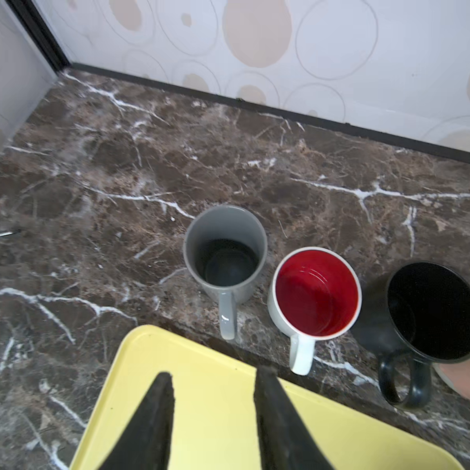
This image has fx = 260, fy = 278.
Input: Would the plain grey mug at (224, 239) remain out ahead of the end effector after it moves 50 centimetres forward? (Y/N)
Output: N
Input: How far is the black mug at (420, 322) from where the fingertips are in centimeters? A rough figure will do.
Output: 31
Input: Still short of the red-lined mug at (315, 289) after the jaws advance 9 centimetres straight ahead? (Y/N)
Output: Y
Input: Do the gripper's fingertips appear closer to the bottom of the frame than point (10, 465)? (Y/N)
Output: N
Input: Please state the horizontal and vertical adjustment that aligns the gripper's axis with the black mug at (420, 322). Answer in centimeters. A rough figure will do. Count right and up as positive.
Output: [23, -13]
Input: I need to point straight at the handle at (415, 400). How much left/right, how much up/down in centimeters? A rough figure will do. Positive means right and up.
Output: [17, -13]
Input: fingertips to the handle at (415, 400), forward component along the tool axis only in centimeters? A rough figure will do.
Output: 8
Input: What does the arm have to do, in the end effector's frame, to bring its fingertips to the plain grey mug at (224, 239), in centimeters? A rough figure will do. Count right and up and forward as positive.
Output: [1, -6, 22]
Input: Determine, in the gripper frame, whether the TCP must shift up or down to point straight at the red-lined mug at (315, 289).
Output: down
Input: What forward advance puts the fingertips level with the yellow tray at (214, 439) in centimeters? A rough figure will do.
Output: 10
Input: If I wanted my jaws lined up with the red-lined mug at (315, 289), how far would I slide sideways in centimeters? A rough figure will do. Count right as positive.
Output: 13
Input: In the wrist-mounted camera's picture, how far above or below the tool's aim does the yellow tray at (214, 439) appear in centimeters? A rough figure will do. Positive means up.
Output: -23
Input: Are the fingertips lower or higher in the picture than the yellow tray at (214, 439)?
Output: higher
